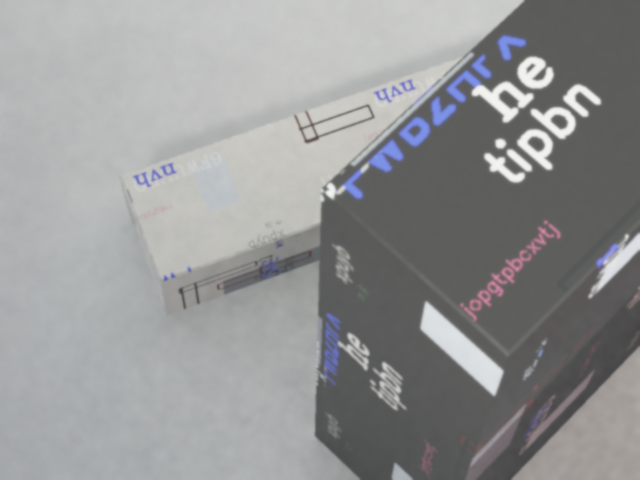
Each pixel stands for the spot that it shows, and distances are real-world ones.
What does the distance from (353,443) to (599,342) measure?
10.5 centimetres

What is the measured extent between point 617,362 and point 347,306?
181 mm

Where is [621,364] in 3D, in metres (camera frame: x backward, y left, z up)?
(-0.661, -0.115, -0.047)

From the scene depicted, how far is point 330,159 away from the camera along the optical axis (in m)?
0.654

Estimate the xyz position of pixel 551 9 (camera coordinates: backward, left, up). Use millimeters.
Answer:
(-459, -61, 61)

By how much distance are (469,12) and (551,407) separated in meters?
0.209

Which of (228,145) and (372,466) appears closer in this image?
(372,466)

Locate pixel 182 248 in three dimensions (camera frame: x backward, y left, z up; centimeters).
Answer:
(-64.0, 5.1, -0.3)

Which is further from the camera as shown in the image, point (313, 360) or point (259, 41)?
point (259, 41)

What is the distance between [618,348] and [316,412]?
11.0cm

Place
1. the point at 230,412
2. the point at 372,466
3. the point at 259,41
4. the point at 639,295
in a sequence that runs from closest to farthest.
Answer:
the point at 639,295 → the point at 372,466 → the point at 230,412 → the point at 259,41

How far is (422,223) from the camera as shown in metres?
0.435

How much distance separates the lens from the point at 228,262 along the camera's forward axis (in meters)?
0.643

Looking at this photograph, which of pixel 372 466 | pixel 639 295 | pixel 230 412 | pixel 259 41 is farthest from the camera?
pixel 259 41

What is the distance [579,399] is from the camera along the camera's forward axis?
631 millimetres

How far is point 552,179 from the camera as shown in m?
0.440

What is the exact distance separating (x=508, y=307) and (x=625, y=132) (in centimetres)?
5.8

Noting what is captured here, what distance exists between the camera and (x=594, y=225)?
0.435 metres

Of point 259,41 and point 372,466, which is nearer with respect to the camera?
point 372,466

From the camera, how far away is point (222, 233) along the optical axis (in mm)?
642

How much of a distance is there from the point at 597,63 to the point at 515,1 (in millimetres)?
276

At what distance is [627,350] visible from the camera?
64.0cm

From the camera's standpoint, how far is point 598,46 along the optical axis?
1.491ft
